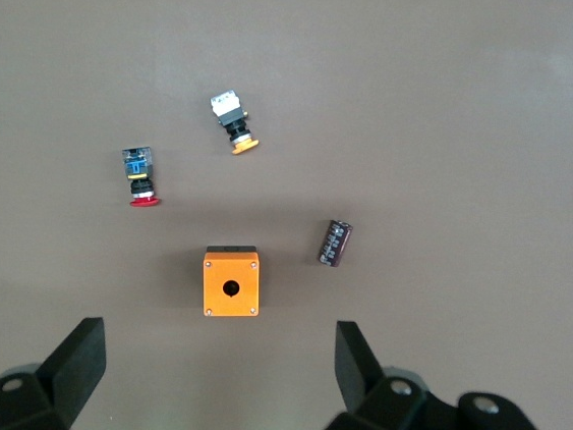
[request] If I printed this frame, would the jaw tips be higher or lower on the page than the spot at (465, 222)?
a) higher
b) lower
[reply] b) lower
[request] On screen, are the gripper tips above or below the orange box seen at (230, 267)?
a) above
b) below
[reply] b) below
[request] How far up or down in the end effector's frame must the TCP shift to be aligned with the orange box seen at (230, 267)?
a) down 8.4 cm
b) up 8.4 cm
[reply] a) down 8.4 cm
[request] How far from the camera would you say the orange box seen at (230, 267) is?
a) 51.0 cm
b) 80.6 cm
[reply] a) 51.0 cm
